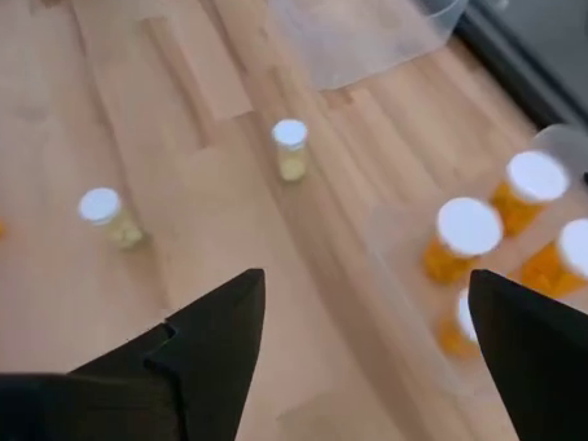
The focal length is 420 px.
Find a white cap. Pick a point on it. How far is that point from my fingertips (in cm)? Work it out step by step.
Where the fingertips would meet: pixel (374, 286), depth ≈ 10.9 cm
White cap: pixel (469, 224), depth ≈ 29.0 cm
Forward = object depth - fingertip depth = 29.0 - 10.9 = 18.1 cm
Right of the fingertips ≈ 8.4 cm
Down from the fingertips ≈ -1.2 cm
Straight-line distance = sqrt(forward^2 + right^2 + down^2) = sqrt(18.1^2 + 8.4^2 + (-1.2)^2) = 20.0 cm
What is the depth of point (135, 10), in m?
0.488
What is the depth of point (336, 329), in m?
0.327
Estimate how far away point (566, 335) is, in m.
0.070
